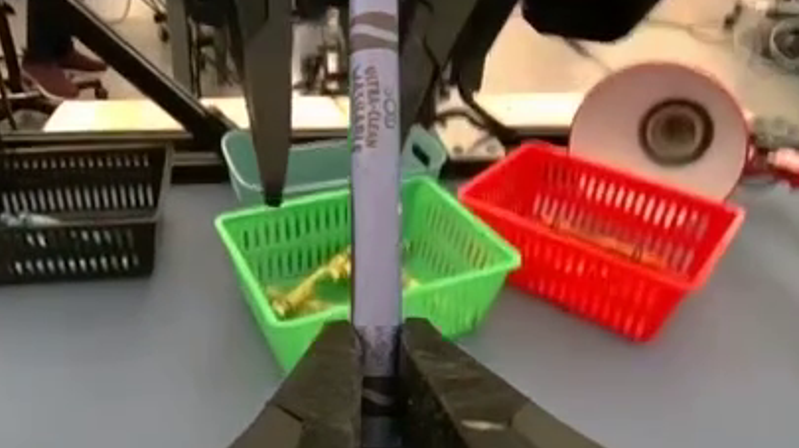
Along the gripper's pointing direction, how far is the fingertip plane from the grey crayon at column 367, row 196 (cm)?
0.8 cm.
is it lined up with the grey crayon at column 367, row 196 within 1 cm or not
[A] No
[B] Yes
[A]
